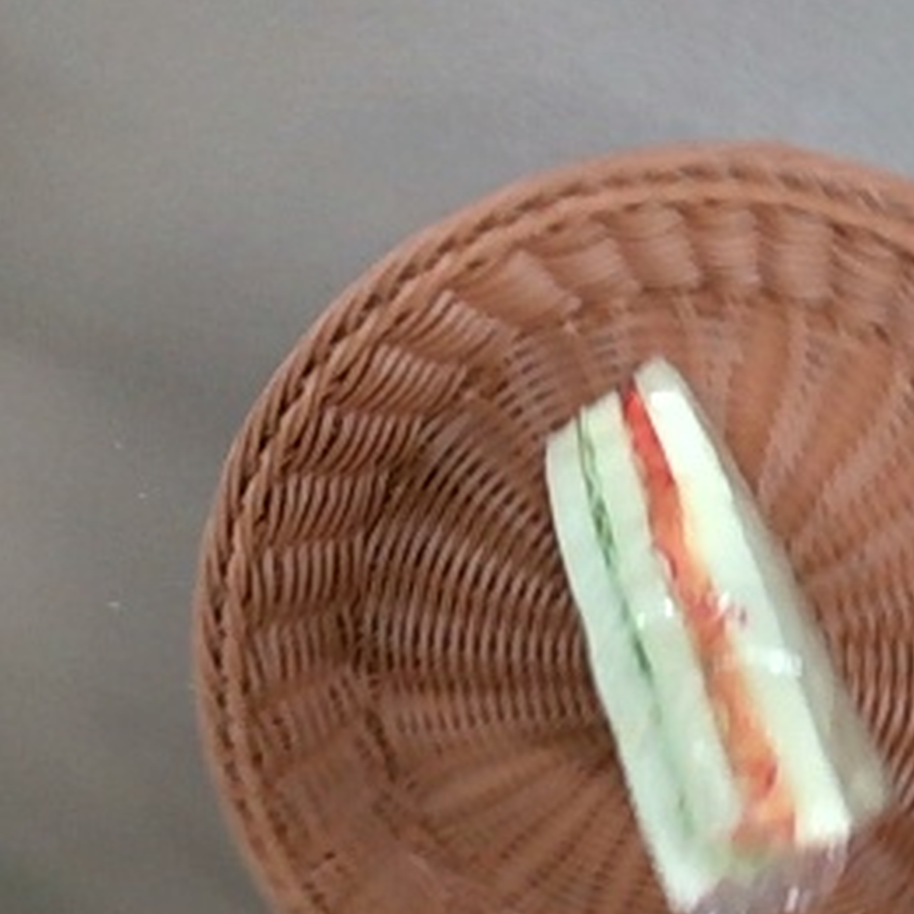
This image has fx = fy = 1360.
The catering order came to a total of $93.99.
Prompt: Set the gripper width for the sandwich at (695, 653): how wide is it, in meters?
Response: 0.056

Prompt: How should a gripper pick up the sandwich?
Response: Grip it gently and evenly by its sides so that the soft bread isn't crushed and the filling stays in.

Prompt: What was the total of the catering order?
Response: $93.99

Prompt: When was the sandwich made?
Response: The photo doesn't show when the sandwich was made, so I can't tell.

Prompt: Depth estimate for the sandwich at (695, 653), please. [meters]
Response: 0.335

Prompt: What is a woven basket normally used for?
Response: Holding or carrying things

